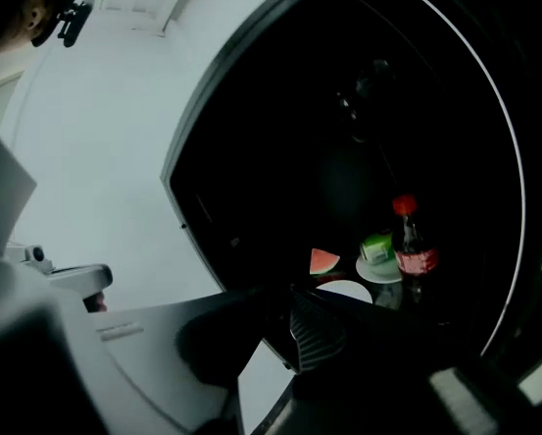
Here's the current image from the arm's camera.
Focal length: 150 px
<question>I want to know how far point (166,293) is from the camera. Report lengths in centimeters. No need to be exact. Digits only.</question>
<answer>38</answer>
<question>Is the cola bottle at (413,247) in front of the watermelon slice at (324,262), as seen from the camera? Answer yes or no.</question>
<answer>yes</answer>
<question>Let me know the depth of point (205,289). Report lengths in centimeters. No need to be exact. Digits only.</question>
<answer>46</answer>
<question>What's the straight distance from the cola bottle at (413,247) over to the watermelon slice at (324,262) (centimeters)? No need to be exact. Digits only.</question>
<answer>24</answer>
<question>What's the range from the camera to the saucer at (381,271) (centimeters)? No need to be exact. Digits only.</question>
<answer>23</answer>
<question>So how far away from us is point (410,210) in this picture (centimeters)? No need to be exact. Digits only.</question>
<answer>12</answer>
